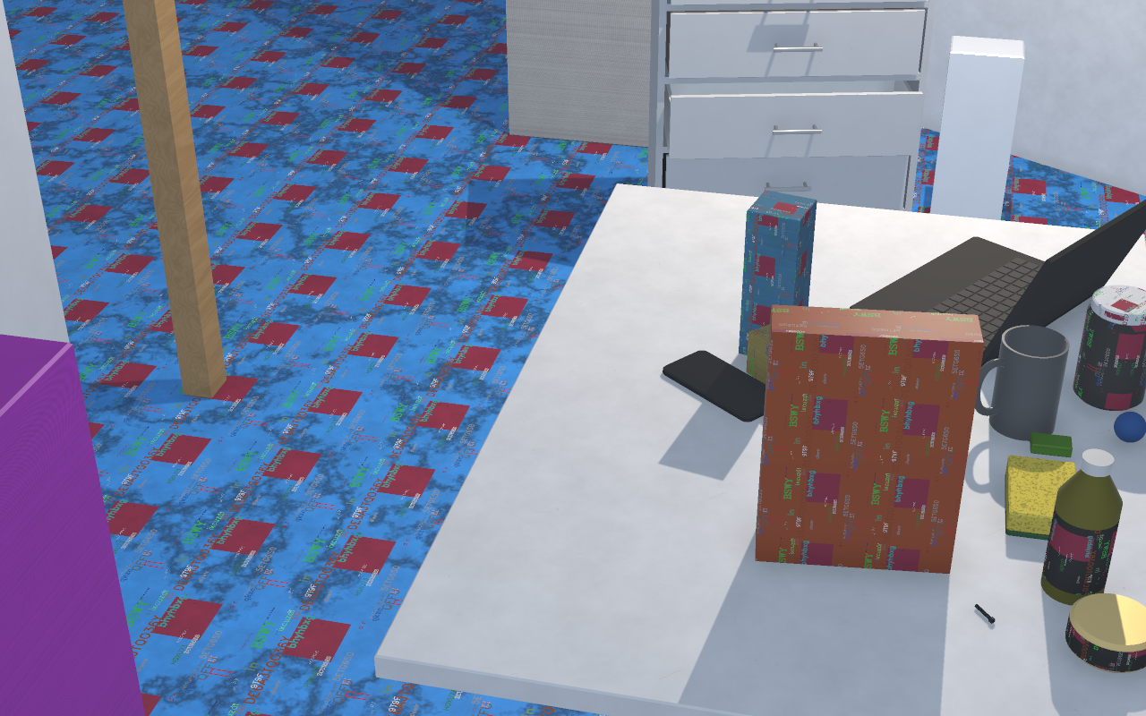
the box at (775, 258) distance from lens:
6.4 ft
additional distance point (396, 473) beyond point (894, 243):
2.7 ft
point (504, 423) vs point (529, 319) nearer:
Point (504, 423)
